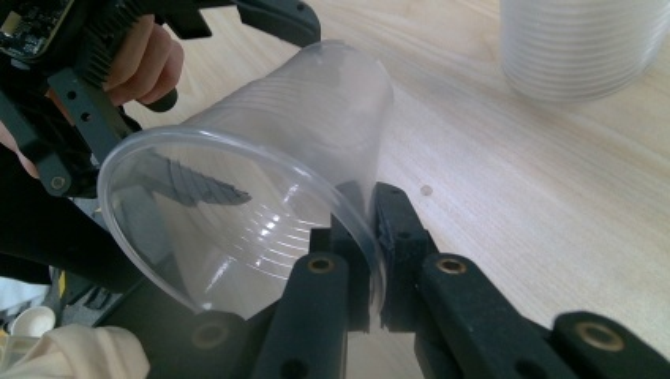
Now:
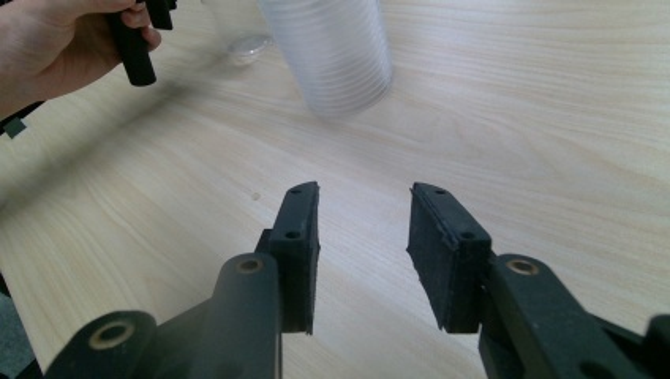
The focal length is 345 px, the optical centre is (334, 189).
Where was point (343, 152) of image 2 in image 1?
[557, 158]
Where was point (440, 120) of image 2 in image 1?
out of view
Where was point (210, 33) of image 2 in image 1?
out of view
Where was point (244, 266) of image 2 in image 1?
on the gripper
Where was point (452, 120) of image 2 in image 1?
out of view
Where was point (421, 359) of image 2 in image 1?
out of view
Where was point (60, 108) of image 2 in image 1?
hidden
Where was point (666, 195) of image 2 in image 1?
out of view
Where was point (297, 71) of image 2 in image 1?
[520, 34]
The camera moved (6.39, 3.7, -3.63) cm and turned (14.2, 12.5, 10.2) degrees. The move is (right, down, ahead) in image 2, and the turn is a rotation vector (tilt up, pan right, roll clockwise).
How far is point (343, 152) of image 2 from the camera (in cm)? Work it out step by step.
In image 1: (557, 158)
Lens distortion: small
With the camera's turn undone = (557, 158) rotated by (-14.2, -12.5, -10.2) degrees = (461, 214)
Shift in x = 461 - 343 = 118 px
Pixels from centre = 461 - 334 = 127 px
Depth = (focal length · move right - pixels from centre · move ahead) / shift = (345 · 6.39 - 127 · (-3.63)) / 118 = (2204.55 - (-461.01)) / 118 = 2665.56 / 118 = 22.6 cm
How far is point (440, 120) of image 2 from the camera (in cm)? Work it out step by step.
In image 1: out of view, so can't triangulate
Estimated depth ≈ 21.2 cm
